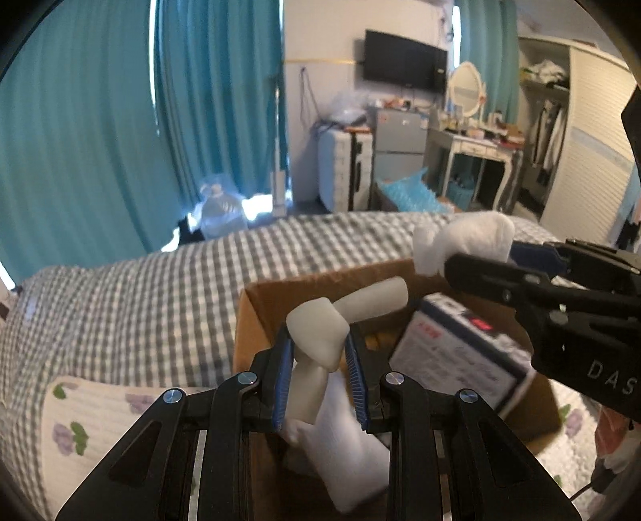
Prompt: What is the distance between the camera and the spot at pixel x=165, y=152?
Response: 140.5 cm

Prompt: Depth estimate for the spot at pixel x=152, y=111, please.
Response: 115.3 cm

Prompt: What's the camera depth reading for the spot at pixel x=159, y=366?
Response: 22.8 cm

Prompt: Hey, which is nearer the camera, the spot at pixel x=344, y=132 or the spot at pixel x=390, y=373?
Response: The spot at pixel x=390, y=373

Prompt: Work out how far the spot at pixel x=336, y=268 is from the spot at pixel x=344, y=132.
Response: 131.1 cm

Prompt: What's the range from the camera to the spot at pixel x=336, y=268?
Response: 32.1 cm

